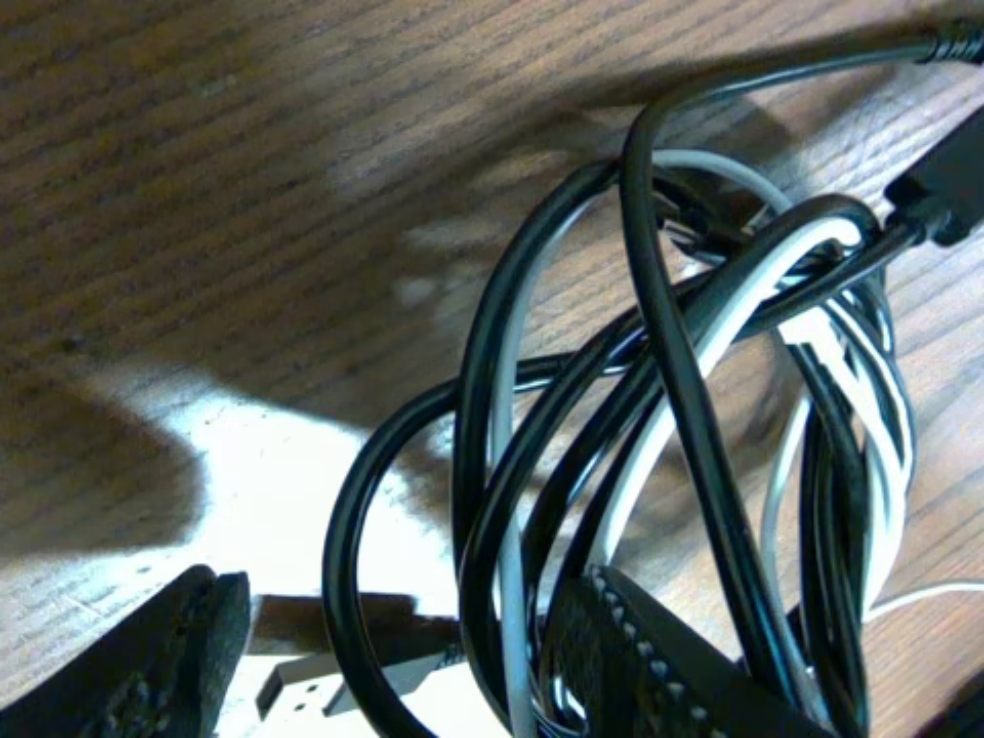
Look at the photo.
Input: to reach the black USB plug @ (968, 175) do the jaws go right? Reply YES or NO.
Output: YES
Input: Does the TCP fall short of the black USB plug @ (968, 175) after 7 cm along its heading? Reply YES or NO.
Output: NO
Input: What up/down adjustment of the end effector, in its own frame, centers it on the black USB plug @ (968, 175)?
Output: 5.3 cm up
